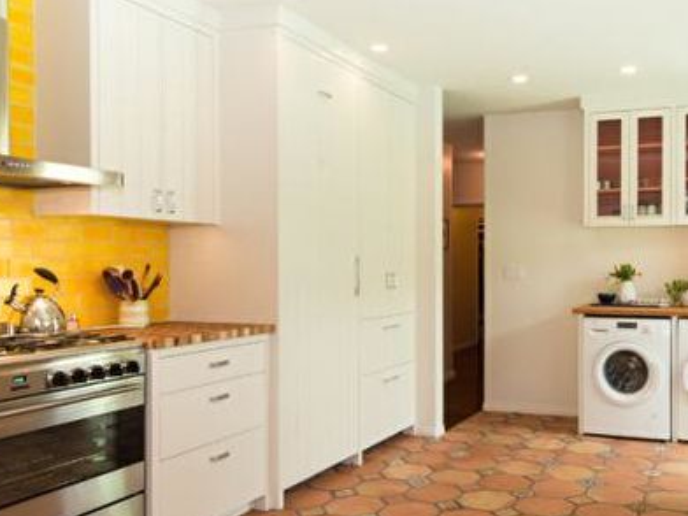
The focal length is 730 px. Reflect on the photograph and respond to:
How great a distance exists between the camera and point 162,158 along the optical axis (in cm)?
335

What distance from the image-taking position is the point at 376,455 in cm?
440

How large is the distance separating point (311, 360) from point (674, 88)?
304 centimetres

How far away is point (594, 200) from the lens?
4996mm

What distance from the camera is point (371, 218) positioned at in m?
4.36

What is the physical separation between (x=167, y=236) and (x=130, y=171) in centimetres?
65

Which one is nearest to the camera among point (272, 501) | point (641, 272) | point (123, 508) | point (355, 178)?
point (123, 508)

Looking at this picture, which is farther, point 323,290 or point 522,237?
point 522,237

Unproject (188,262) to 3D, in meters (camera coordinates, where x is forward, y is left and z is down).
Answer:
(3.74, 0.73, 0.02)

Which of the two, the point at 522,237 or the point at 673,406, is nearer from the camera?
the point at 673,406

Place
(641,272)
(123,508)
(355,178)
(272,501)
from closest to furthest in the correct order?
(123,508) → (272,501) → (355,178) → (641,272)

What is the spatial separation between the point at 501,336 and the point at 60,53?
3692 millimetres

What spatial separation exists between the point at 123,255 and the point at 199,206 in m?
0.40

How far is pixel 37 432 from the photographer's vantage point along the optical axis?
8.29 feet

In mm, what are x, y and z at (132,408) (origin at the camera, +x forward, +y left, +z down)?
(2853, 753, 552)

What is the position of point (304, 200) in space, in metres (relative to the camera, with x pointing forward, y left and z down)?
(3.72, 0.18, -0.28)

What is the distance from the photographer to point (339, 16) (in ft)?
11.9

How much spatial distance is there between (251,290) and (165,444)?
86 centimetres

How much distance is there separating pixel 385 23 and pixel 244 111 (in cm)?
82

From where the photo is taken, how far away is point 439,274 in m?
4.90

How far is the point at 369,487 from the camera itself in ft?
12.4

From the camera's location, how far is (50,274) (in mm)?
3126

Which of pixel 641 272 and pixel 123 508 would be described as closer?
pixel 123 508
